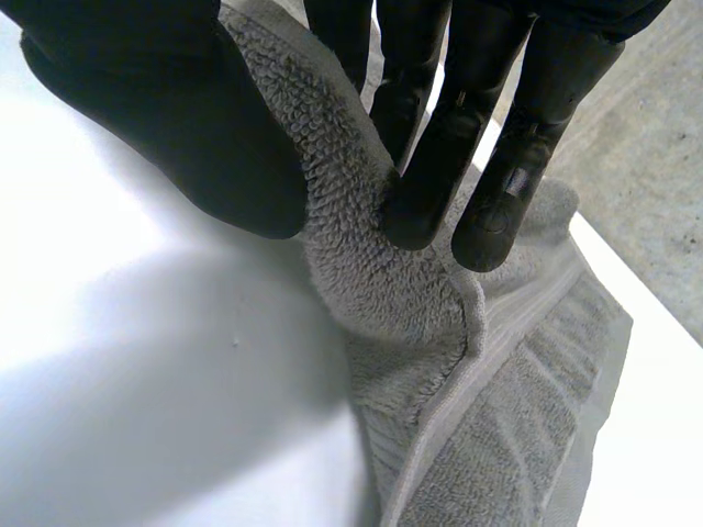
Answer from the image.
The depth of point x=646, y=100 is 0.57 m.
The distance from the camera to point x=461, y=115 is 0.13 m.
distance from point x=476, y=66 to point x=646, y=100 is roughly 0.60 m
